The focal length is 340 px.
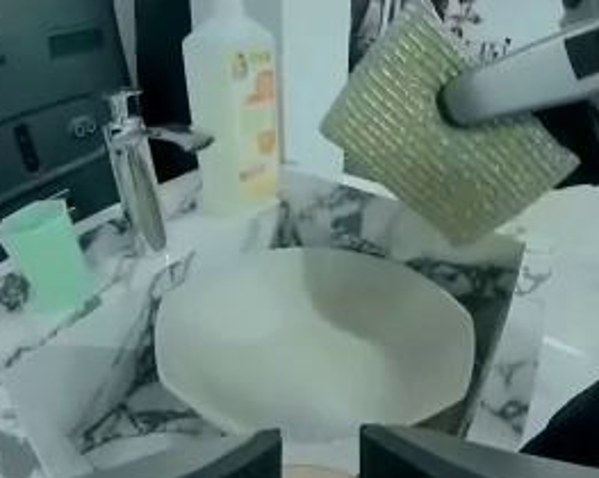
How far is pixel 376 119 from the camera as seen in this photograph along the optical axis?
17.4 centimetres

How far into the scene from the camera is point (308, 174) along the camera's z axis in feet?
1.53

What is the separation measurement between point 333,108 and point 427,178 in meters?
0.06

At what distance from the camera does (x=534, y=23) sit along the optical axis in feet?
12.43

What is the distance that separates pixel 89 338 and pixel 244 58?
33.9 centimetres

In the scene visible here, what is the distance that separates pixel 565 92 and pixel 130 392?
1.530ft

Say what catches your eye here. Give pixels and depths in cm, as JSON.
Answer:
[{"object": "sink", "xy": [313, 340], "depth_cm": 41.5}, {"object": "tap", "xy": [130, 171], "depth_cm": 33.0}]

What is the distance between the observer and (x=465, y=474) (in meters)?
0.06

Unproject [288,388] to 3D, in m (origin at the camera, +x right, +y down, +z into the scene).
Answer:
(-0.014, 0.165, 0.360)

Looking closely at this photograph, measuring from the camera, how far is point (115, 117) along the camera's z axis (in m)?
0.31

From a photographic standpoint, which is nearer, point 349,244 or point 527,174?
point 527,174

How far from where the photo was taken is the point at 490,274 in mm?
361

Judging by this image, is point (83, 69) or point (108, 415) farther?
point (83, 69)

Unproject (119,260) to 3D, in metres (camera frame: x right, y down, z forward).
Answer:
(-0.207, 0.023, 0.373)

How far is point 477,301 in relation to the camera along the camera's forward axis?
0.39 m

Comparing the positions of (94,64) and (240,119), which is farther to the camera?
(94,64)

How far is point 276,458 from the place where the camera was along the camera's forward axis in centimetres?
9.0

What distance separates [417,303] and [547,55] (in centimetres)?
30.3
